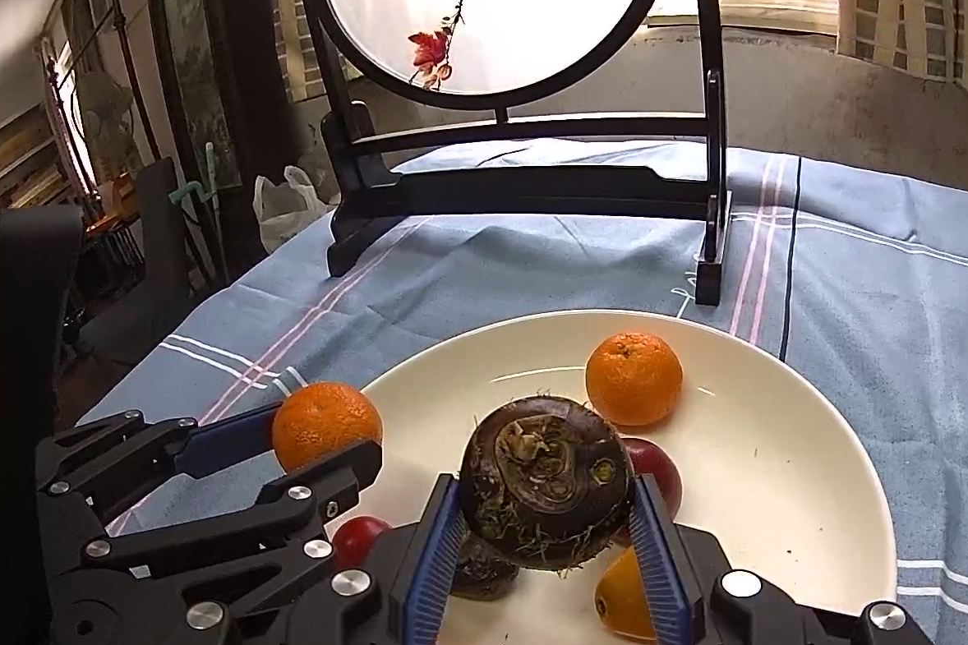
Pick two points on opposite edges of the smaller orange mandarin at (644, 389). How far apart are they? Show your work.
Physical size ≈ 4.7 cm
Endpoints: (599, 344), (671, 416)
Apparent size = sqrt((671 - 599)^2 + (416 - 344)^2) = 102 px
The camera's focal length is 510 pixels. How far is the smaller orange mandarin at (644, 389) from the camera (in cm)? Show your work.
Distance = focal length * physical size / apparent size = 510 * 4.7 / 102 = 23.5 cm
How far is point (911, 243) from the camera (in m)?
0.350
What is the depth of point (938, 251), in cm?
33.3
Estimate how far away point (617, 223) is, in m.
0.438
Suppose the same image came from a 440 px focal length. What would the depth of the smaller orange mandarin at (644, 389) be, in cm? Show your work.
Distance = focal length * physical size / apparent size = 440 * 4.7 / 102 = 20.3 cm
